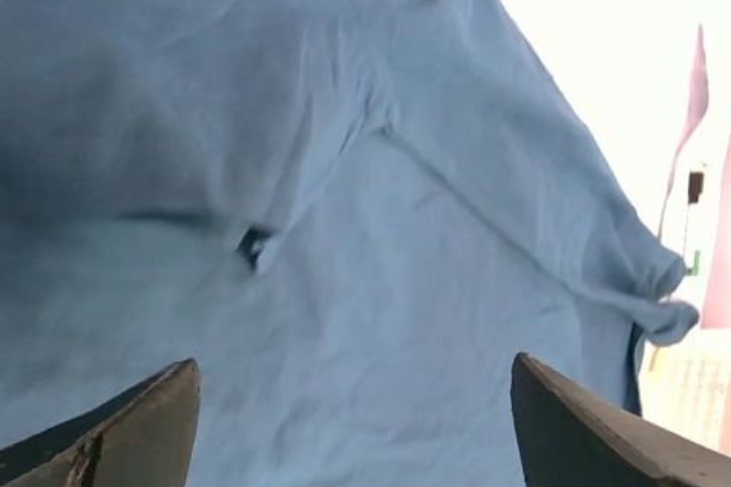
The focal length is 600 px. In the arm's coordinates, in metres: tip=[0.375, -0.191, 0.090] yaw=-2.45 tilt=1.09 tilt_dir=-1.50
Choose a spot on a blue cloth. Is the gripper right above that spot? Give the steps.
Blue cloth: pixel (94, 103)
Spot straight below the gripper: (184, 347)
Error right in the picture ≈ -0.035 m
Error up in the picture ≈ 0.071 m
Picture right, in the arm's axes = (cos(yaw), sin(yaw)) = (cos(-2.45), sin(-2.45)) = (-0.770, -0.638)
Picture up, in the arm's axes = (-sin(yaw), cos(yaw)) = (0.638, -0.770)
Move = error right × picture right + error up × picture up = -0.035 × (-0.770, -0.638) + 0.071 × (0.638, -0.770) = (0.072, -0.032) m
New position = tip + move = (0.375, -0.191) + (0.072, -0.032) = (0.447, -0.223) m
Distance to move = √(0.072² + (-0.032)²) = 0.079 m
Lined up (within 0.02 m)? 0.079 ≥ 0.02, so no
